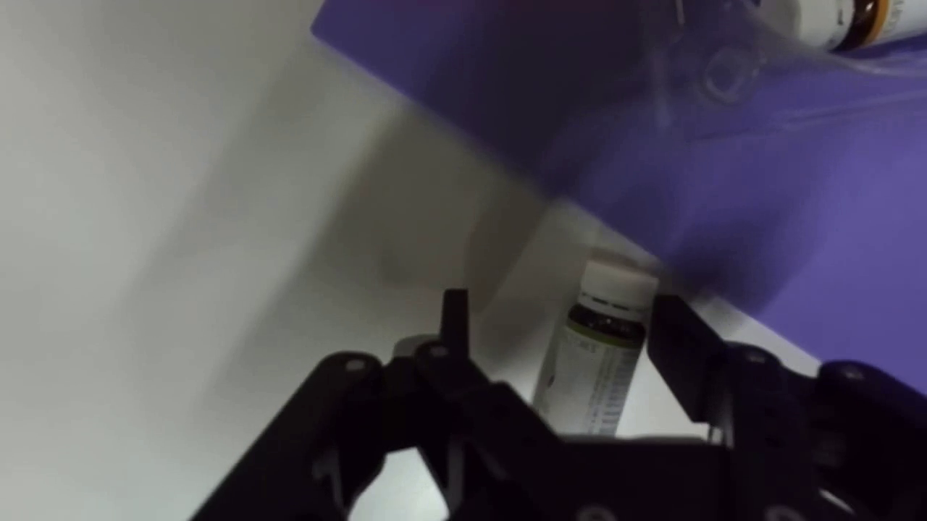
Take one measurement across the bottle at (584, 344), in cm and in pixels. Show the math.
Physical size ≈ 2.7 cm
Opposite edges: (554, 335), (637, 361)
Apparent size = sqrt((637 - 554)^2 + (361 - 335)^2) = 87 px
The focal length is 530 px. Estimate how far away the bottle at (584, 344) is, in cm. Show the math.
Distance from the camera = focal length * physical size / apparent size = 530 * 2.7 / 87 = 16.4 cm
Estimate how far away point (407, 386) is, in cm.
11.8
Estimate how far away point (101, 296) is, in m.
0.174
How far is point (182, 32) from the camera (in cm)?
16.2
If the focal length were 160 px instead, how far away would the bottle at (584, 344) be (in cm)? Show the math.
Distance from the camera = focal length * physical size / apparent size = 160 * 2.7 / 87 = 5.0 cm
